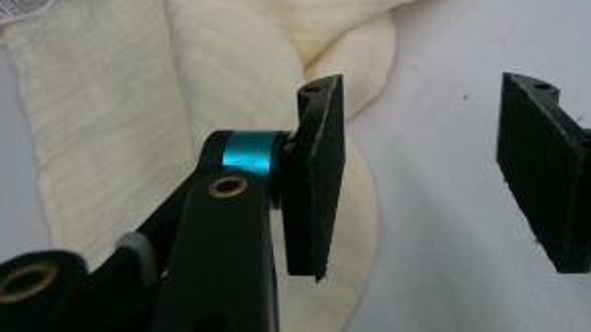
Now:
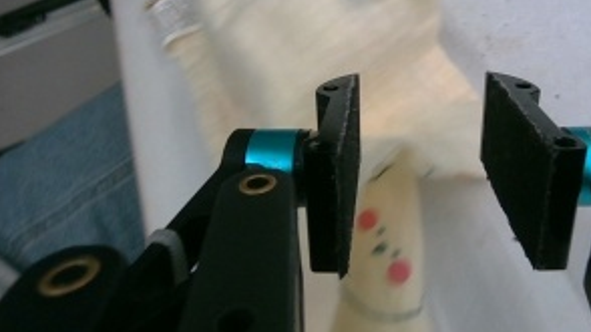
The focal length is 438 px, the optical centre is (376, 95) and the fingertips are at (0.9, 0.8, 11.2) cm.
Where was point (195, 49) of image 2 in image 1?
[22, 29]
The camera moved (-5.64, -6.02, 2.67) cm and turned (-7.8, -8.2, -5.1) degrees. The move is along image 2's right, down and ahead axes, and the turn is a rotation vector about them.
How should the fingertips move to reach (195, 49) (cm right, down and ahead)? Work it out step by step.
Same point in image 1: (22, 29)
Lens distortion: small
With the camera's turn undone = (22, 29) rotated by (7.8, 8.2, 5.1) degrees = (115, -51)
Parallax in y = -51 - 49 = -100 px
Pixels from centre = -51 - 95 = -146 px
Depth = (focal length * move down - pixels from centre * move ahead) / parallax = (438 * (-6.02) - (-146) * 2.67) / (-100) = (-2636.76 - (-389.82)) / (-100) = -2246.94 / (-100) = 22.5 cm
Right of the camera = (x - centre x) * depth / focal length = (195 - 376) * 22.5 / 438 = -9.3 cm
Down from the camera = (y - centre y) * depth / focal length = (49 - 95) * 22.5 / 438 = -2.4 cm
From the fingertips = (right, down, depth) - fingertips = (-9.3, -2.4, 22.5) - (0.9, 0.8, 11.2) = (-10.2, -3.2, 11.3) cm
If I closed now, would that point be between the fingertips? no
